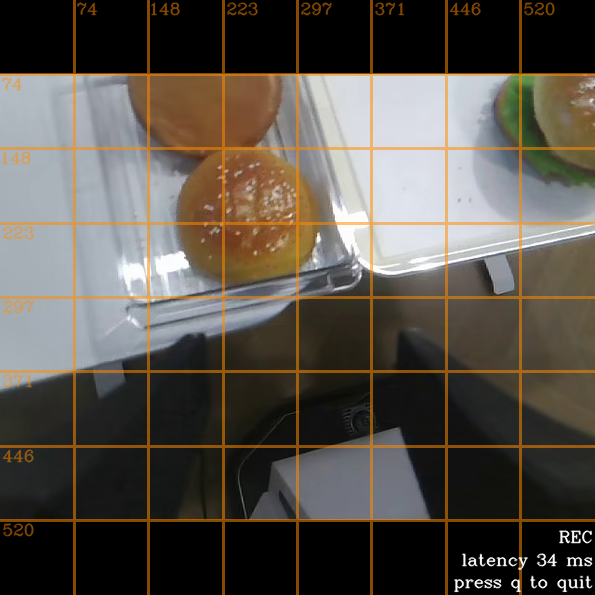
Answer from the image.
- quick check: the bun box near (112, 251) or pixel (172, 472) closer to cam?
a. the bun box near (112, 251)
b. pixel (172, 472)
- b
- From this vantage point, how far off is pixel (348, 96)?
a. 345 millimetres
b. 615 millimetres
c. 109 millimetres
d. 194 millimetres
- a
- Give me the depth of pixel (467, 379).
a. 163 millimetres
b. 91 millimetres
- b
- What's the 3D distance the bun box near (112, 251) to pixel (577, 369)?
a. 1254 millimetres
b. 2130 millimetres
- a
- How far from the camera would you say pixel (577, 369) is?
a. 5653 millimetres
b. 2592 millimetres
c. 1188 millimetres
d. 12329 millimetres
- c
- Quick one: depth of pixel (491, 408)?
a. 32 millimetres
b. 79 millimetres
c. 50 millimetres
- b
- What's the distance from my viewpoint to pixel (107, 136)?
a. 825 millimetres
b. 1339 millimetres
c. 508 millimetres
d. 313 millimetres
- d
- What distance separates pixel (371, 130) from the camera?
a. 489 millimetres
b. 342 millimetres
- b
